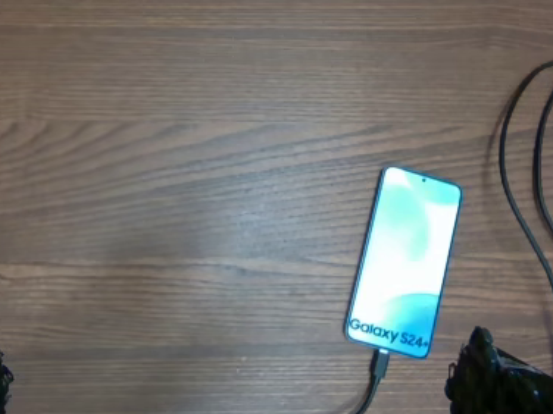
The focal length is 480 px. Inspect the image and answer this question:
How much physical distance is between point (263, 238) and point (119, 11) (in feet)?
0.807

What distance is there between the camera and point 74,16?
16.37 inches

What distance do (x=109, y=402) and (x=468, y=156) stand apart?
1.261ft

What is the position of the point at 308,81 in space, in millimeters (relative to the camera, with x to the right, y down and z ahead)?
(28, -116, 444)

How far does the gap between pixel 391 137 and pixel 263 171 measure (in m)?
0.124

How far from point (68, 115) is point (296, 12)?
231 millimetres

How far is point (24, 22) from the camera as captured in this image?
0.408 metres

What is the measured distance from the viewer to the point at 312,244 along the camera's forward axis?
425 mm

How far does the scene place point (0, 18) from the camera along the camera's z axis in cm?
40.5

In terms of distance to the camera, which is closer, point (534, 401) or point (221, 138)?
point (534, 401)

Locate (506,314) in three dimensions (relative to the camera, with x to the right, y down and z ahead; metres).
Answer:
(0.205, 0.097, 0.446)

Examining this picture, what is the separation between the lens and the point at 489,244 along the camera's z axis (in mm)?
452

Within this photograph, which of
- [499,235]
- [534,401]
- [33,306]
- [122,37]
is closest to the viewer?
[534,401]

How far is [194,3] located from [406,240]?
0.290 meters

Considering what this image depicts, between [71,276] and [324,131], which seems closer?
[71,276]

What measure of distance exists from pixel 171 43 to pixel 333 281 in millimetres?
259

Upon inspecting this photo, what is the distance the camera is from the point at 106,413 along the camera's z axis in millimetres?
379

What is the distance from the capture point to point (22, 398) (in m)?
0.370

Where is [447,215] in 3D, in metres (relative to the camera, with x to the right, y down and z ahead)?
(0.152, 0.007, 0.440)

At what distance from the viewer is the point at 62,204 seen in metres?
0.393

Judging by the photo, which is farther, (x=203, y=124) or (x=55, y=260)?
(x=203, y=124)

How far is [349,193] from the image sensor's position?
436mm

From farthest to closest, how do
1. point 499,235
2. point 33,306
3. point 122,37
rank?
1. point 499,235
2. point 122,37
3. point 33,306
